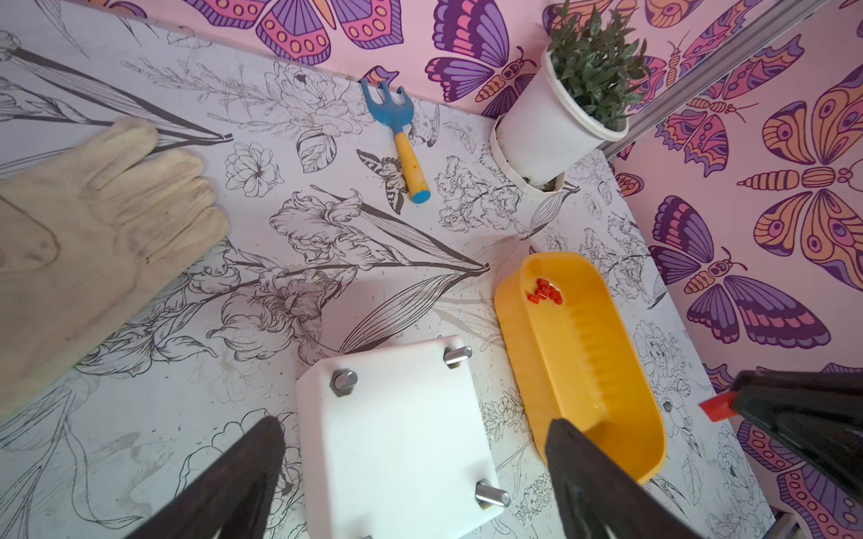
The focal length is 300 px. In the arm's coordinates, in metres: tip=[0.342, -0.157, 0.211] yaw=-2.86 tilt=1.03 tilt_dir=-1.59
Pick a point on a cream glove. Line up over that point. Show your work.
Cream glove: at (94, 232)
Spot straight below the gripper: (344, 435)
Gap right in the image ~ -0.187 m
Gap up in the image ~ 0.130 m
Image right, in the arm's axes = (cos(yaw), sin(yaw)) = (cos(-2.86), sin(-2.86)) = (-0.961, -0.278)
Image up, in the arm's axes = (-sin(yaw), cos(yaw)) = (0.278, -0.961)
Move = gap right * image right + gap up * image up = -0.187 * (-0.961, -0.278) + 0.130 * (0.278, -0.961) = (0.216, -0.073) m
Goal = tip + move = (0.342, -0.157) + (0.216, -0.073) = (0.558, -0.230) m
Distance to move = sqrt(0.216**2 + (-0.073)**2) = 0.228 m
Lined up already (within 0.02 m)? 0.228 >= 0.02, so no
